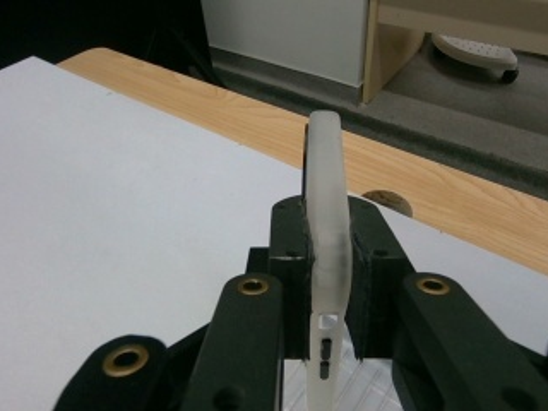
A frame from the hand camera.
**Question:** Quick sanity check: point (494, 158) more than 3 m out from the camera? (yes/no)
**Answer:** No

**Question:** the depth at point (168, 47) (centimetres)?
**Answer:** 150.8 cm

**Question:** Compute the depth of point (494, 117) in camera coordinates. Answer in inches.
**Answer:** 53.5 in

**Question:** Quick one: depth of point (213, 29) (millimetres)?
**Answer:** 1718 mm

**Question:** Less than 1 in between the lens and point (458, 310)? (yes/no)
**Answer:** No

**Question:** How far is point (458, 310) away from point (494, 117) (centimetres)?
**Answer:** 156.3 cm

